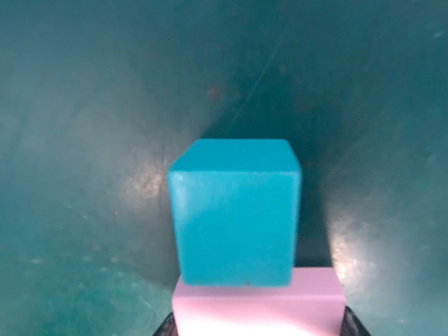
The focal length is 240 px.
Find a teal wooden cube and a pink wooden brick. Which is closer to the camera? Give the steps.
Teal wooden cube: pixel (235, 181), depth ~ 5.4 cm
Pink wooden brick: pixel (233, 322), depth ~ 8.3 cm
Compare the depths: 5.4 < 8.3
Closer to the camera: teal wooden cube
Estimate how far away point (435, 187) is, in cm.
8.2
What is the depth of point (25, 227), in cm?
9.1
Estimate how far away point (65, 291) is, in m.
0.10
